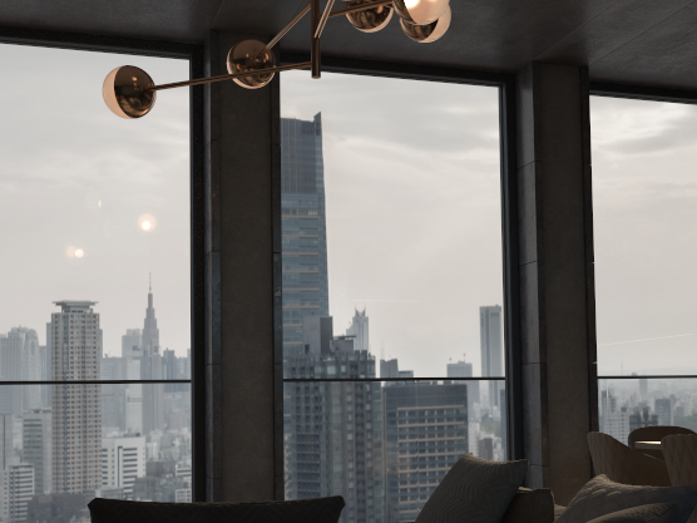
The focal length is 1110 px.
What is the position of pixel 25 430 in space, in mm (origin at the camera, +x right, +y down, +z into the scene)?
(-1682, 889, 5863)

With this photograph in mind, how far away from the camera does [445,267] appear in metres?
6.64

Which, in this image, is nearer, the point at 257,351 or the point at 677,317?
the point at 257,351

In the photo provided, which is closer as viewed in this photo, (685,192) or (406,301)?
(406,301)

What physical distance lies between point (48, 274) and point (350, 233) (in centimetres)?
169

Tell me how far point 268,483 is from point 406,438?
94 cm

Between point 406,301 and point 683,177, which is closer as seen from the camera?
point 406,301

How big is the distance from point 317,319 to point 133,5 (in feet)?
6.39

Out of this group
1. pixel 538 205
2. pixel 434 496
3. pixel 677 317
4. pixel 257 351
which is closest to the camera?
pixel 434 496

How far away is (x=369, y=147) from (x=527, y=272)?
120 centimetres

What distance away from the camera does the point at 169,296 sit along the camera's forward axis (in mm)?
6162

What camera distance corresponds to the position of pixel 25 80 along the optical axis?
6108 mm

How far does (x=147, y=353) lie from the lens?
6.09m

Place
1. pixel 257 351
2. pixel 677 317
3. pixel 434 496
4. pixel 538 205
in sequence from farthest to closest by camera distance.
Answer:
pixel 677 317 > pixel 538 205 > pixel 257 351 > pixel 434 496

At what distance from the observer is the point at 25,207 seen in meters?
6.02

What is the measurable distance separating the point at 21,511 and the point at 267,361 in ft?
4.86

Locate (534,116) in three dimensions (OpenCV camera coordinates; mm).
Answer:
(1110, -863, 6602)

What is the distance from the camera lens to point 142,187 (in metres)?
6.20

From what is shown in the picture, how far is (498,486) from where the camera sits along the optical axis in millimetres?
3534

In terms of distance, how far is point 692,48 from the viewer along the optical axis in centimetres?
641

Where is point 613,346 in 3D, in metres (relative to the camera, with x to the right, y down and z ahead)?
(1.68, 0.54, 6.89)

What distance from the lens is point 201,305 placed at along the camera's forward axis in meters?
6.16

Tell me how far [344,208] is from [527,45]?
1405mm
